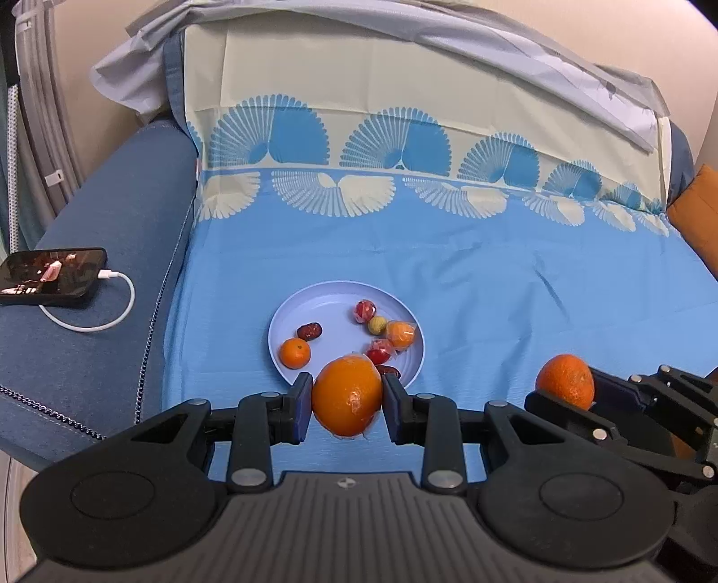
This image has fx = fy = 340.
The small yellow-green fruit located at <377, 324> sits 44 centimetres from the camera.
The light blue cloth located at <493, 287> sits 54 centimetres from the camera.
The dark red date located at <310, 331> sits 42 centimetres from the camera.
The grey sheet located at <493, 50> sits 57 centimetres from the camera.
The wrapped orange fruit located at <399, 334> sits 41 centimetres from the camera.
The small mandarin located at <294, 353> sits 38 centimetres from the camera.
